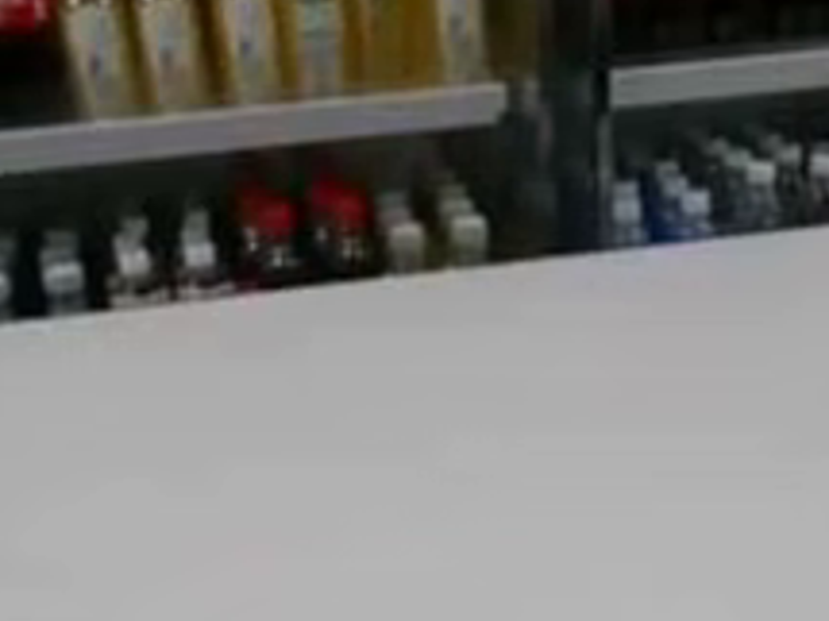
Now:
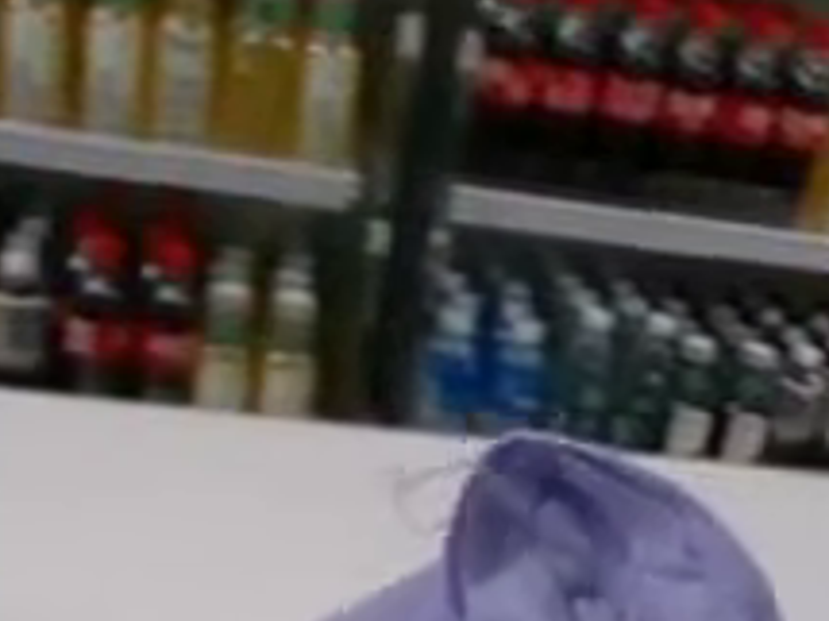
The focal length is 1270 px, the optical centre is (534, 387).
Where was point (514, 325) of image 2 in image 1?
[681, 200]
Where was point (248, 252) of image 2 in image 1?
[408, 194]
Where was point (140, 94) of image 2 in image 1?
[280, 57]
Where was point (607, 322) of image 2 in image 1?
[770, 174]
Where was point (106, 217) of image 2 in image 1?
[267, 191]
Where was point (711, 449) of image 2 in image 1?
out of view
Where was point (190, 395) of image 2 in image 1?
hidden
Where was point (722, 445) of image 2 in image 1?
out of view
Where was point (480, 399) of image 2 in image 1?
hidden
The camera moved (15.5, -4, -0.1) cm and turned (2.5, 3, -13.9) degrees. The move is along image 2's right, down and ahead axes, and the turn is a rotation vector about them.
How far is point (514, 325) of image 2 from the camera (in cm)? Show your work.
Match in image 1: (681, 200)
Lens distortion: small
Corrected for the turn = (681, 200) rotated by (-2.5, -3, 13.9) degrees = (648, 289)
Shift in x = 648 − 514 = 134 px
Pixels from centre = 648 − 534 = 114 px
Depth = (focal length × move right − pixels from centre × move ahead) ÷ shift = (1270 × 15.5 − 114 × (-0.1)) ÷ 134 = (19685 − (-11.4)) ÷ 134 = 19696.4 ÷ 134 = 147.0 cm
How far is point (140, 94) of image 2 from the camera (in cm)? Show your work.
Match in image 1: (280, 57)
Lens distortion: small
Corrected for the turn = (280, 57) rotated by (-2.5, -3, 13.9) degrees = (294, 53)
Shift in x = 294 − 140 = 154 px
Pixels from centre = 294 − 534 = -240 px
Depth = (focal length × move right − pixels from centre × move ahead) ÷ shift = (1270 × 15.5 − (-240) × (-0.1)) ÷ 154 = (19685 − 24) ÷ 154 = 19661 ÷ 154 = 127.7 cm
